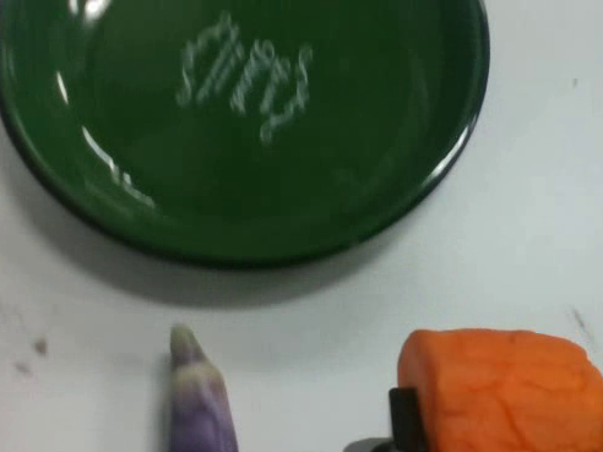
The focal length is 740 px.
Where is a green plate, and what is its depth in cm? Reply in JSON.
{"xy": [216, 131], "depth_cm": 35.4}
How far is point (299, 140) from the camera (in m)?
0.36
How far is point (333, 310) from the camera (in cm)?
34.1
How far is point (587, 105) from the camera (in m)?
0.38
